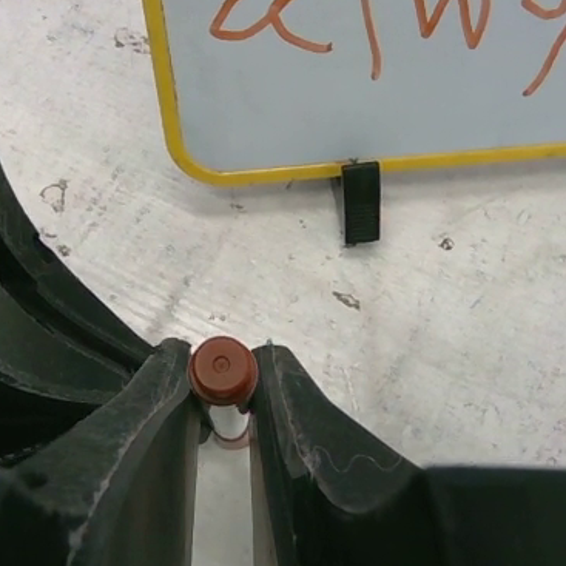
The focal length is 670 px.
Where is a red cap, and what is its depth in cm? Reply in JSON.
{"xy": [221, 367], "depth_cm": 10.8}
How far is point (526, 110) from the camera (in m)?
0.23
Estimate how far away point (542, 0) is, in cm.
20.7
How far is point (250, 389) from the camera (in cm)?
11.1
